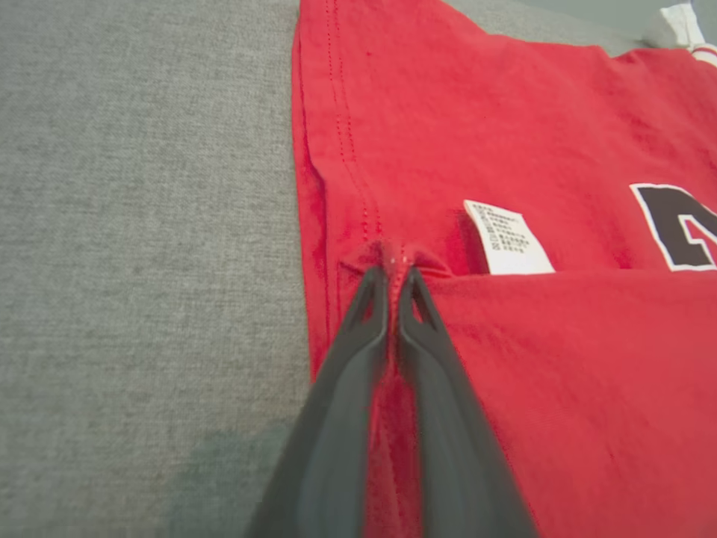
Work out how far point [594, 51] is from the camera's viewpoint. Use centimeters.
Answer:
19.6 cm
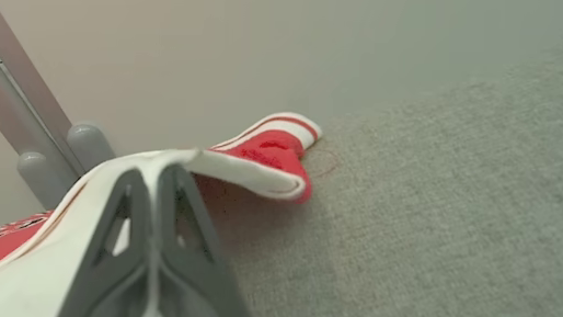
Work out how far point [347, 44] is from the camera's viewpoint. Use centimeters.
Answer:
52.7 cm
